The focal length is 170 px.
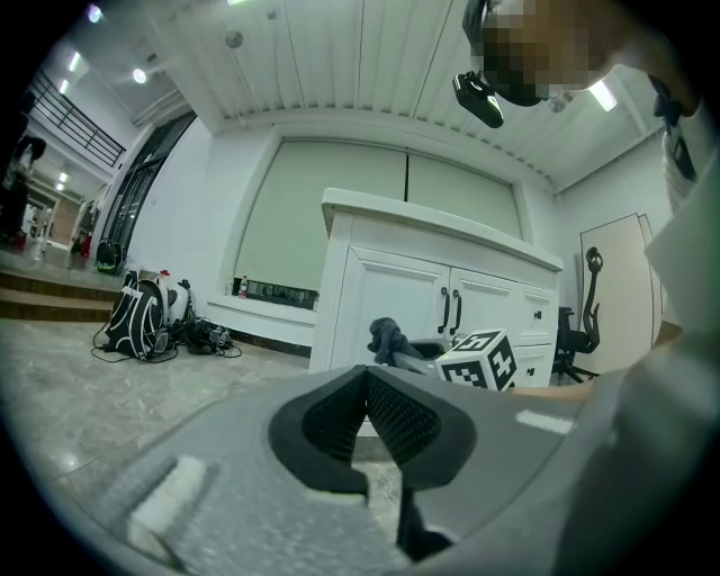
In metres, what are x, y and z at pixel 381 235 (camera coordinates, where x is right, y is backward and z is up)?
(0.053, -0.425, 0.124)

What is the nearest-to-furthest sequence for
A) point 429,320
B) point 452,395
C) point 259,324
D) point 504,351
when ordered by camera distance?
point 452,395
point 504,351
point 429,320
point 259,324

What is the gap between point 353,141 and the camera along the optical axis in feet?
5.947

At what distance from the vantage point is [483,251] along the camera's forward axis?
45.9cm

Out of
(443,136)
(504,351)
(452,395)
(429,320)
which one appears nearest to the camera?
(452,395)

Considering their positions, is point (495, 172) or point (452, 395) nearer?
point (452, 395)

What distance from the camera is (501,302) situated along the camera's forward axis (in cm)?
45.0

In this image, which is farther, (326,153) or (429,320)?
(326,153)

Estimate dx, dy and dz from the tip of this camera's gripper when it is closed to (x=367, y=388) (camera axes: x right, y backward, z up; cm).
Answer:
(-0.4, 1.1, -1.4)

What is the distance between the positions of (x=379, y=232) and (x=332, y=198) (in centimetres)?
14.6

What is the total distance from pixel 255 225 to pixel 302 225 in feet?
1.769

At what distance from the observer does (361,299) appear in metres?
0.402

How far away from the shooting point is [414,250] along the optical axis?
43.1cm

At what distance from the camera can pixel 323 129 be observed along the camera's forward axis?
5.564 feet

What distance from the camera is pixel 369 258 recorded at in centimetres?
41.3

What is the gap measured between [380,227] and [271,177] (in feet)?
6.744

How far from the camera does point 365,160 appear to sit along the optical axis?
177.8 cm

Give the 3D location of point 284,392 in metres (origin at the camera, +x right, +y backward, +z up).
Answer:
(-0.038, -0.072, -0.054)

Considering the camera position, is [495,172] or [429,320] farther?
[495,172]

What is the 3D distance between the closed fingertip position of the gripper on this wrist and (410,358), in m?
0.188

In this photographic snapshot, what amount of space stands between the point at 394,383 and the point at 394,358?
0.222 metres

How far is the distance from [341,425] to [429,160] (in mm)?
2589

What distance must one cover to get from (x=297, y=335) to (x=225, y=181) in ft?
6.363

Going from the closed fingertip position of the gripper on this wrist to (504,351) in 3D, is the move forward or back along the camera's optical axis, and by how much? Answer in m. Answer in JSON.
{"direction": "forward", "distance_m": 0.047}

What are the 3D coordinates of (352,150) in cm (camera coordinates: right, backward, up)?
(-10.9, -179.7, 167.2)

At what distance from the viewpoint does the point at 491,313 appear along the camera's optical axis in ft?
1.450

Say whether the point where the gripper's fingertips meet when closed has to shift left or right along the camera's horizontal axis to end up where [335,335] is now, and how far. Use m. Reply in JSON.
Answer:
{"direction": "left", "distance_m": 0.067}
